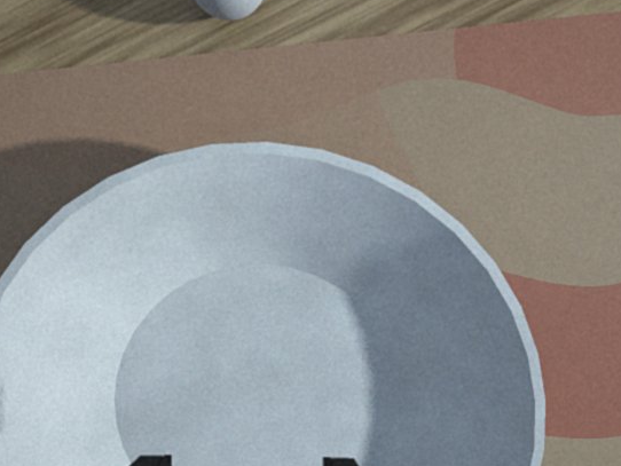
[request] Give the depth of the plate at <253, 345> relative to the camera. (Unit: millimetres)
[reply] 152 millimetres
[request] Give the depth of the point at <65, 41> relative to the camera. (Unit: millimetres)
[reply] 142 millimetres
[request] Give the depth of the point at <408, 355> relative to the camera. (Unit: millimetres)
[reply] 154 millimetres
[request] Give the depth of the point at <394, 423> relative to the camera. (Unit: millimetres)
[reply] 158 millimetres
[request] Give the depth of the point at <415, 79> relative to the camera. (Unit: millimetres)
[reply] 150 millimetres
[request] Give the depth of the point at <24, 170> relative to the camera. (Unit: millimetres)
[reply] 145 millimetres
